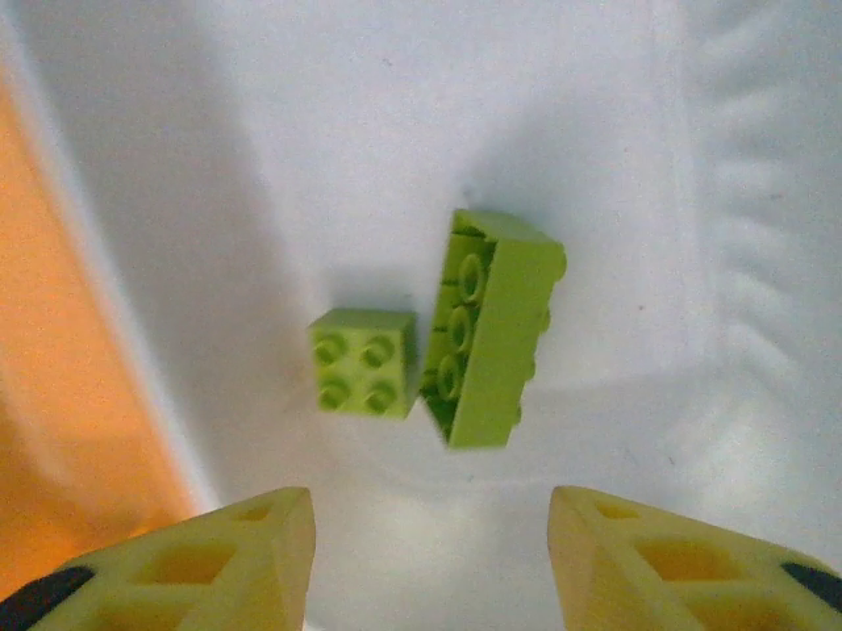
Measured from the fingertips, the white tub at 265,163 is 5.1 inches away.
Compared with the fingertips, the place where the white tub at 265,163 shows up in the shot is higher.
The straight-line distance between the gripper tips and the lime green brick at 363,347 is 3.0 inches.
